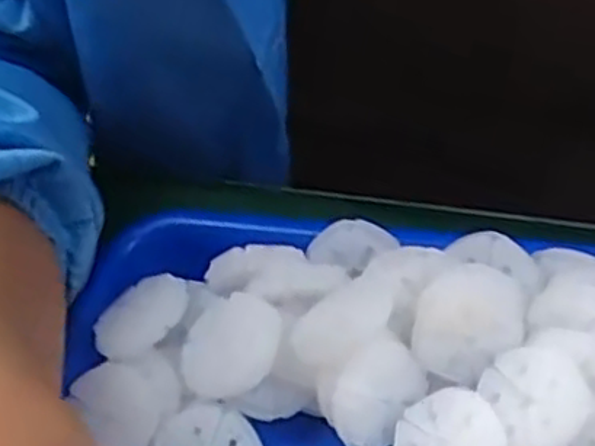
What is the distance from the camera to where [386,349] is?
0.29 m

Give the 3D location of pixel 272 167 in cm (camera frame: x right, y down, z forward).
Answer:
(-1.1, -2.5, 39.2)

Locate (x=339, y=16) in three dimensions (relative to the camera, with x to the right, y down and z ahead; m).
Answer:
(0.017, -0.080, 0.335)

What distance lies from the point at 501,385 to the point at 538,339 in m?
0.02

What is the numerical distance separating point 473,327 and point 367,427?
4.9 cm

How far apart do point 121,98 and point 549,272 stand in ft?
0.62

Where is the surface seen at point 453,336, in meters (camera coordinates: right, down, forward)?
(0.053, 0.039, 0.288)

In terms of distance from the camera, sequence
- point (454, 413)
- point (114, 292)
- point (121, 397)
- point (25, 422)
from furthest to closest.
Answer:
point (114, 292) → point (121, 397) → point (454, 413) → point (25, 422)

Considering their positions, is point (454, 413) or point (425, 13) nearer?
point (454, 413)

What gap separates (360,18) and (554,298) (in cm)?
13.0

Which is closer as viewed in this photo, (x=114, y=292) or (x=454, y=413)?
(x=454, y=413)

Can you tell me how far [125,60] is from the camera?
13.67 inches

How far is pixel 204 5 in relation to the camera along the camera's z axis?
1.066 ft

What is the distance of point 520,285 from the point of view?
0.974 ft

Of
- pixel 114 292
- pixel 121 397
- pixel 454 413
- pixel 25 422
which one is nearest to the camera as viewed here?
pixel 25 422

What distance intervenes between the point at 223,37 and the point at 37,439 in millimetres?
184

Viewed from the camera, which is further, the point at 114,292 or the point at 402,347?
the point at 114,292

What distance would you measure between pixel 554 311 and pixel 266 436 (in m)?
0.11

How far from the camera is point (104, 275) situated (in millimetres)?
344

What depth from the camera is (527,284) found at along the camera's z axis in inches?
11.69

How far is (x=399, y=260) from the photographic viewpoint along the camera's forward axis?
302 mm

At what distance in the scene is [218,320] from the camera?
31.0cm

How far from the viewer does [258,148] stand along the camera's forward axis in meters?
0.38
